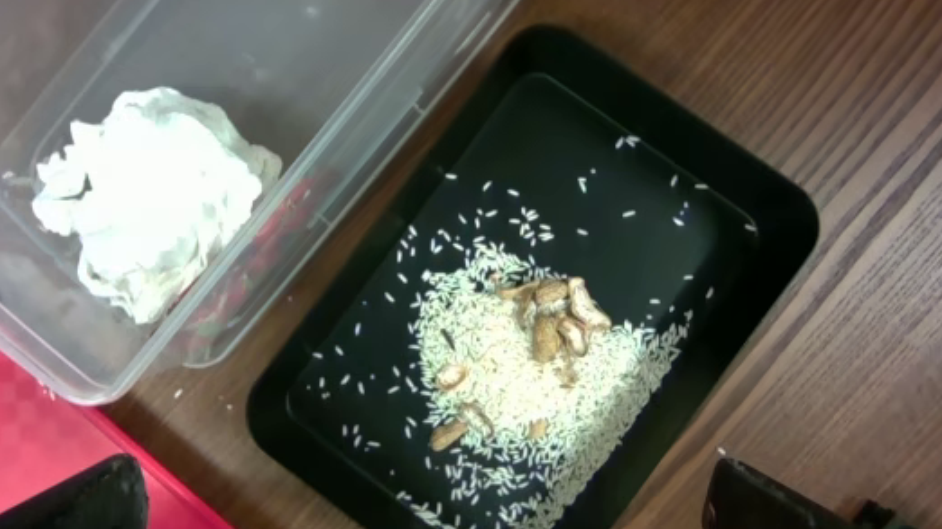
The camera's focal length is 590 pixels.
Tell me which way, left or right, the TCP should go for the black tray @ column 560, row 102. right
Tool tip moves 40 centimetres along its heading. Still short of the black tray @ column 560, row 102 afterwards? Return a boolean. false
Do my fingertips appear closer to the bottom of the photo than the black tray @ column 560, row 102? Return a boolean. true
